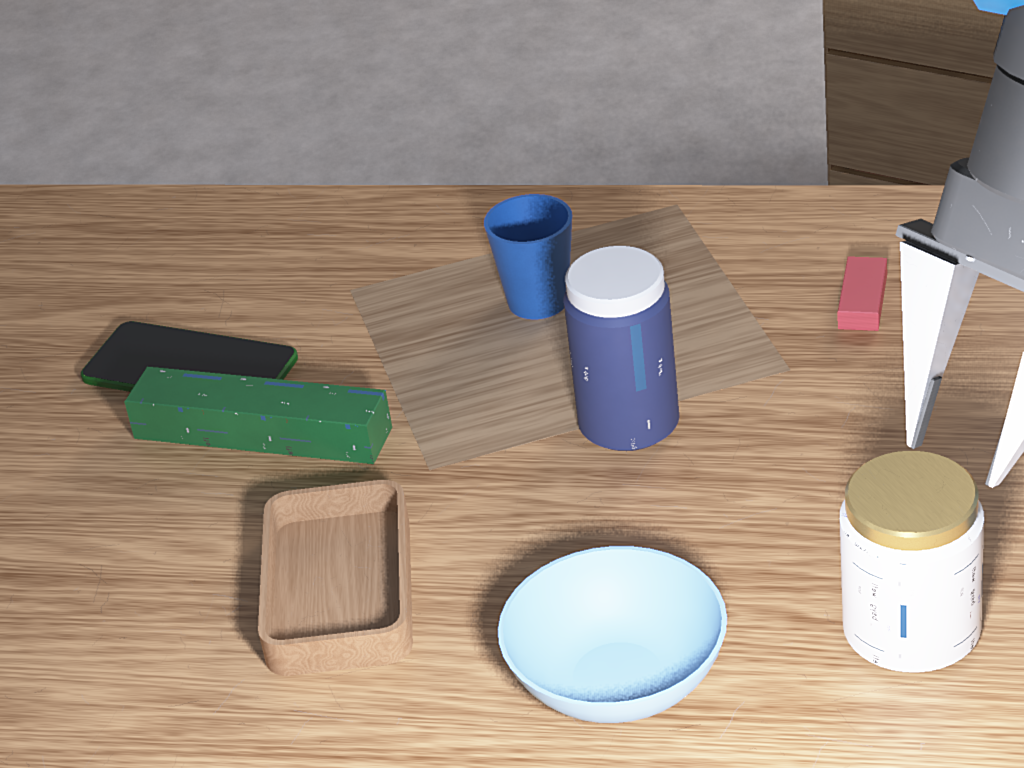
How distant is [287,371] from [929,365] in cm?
75.8

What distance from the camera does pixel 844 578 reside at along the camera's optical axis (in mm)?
1441

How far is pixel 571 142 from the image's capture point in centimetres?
337.5

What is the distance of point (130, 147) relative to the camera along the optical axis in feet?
11.480

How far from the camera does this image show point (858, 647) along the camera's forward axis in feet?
4.779

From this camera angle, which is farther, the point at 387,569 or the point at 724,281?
the point at 724,281

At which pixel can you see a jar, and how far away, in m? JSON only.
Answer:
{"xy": [912, 561], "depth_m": 1.387}

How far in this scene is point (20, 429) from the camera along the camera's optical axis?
174.9 centimetres

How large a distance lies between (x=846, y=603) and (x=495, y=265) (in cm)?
51.3

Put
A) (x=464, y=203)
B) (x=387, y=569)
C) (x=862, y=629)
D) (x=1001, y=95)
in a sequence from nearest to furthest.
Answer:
1. (x=1001, y=95)
2. (x=862, y=629)
3. (x=387, y=569)
4. (x=464, y=203)

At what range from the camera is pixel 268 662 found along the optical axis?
1509 millimetres

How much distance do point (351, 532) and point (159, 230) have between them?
44.8 centimetres

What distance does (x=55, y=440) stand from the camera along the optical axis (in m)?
1.733

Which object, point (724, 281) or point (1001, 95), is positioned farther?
point (724, 281)

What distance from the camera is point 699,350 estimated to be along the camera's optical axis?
1734 millimetres

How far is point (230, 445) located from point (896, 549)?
0.538 meters

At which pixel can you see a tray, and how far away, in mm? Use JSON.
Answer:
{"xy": [335, 578], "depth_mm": 1573}

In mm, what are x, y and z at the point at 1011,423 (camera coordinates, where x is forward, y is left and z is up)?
(1081, -233, -18)

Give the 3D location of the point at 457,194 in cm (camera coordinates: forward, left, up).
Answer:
(193.9, 4.6, 15.8)
